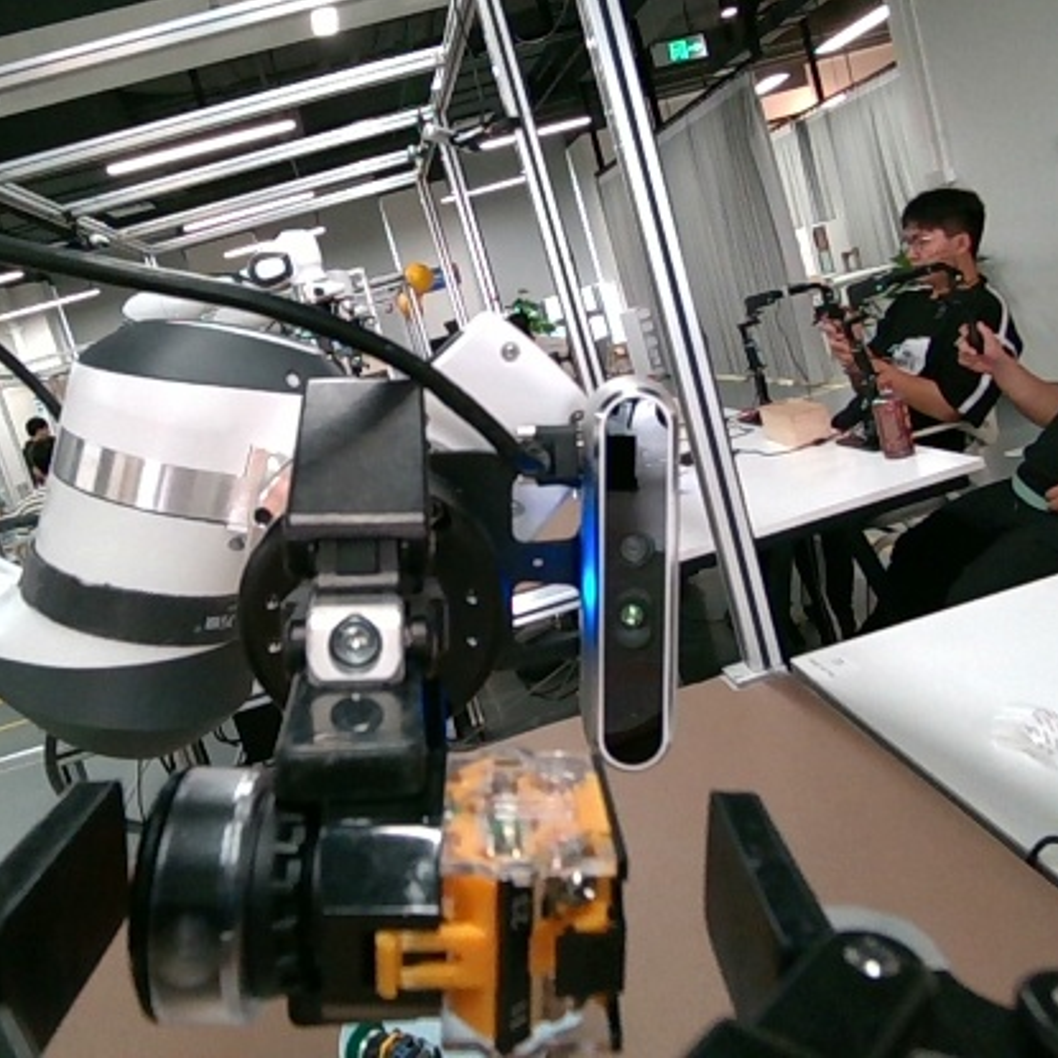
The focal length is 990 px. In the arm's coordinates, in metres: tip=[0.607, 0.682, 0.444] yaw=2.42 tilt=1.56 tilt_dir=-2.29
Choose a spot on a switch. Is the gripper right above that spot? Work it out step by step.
Switch: pixel (523, 893)
Spot straight below the gripper: (439, 853)
Gap right in the picture ≈ 0.012 m
Gap up in the picture ≈ -0.006 m
Picture right, in the arm's axes = (cos(yaw), sin(yaw)) = (cos(2.42), sin(2.42)) = (-0.751, 0.661)
Picture up, in the arm's axes = (-sin(yaw), cos(yaw)) = (-0.661, -0.751)
Move = gap right × picture right + gap up × picture up = 0.012 × (-0.751, 0.661) + (-0.006) × (-0.661, -0.751) = (-0.005, 0.012) m
New position = tip + move = (0.607, 0.682) + (-0.005, 0.012) = (0.602, 0.694) m
Distance to move = √((-0.005)² + 0.012²) = 0.013 m
Lined up (within 0.02 m)? 0.013 < 0.02, so yes
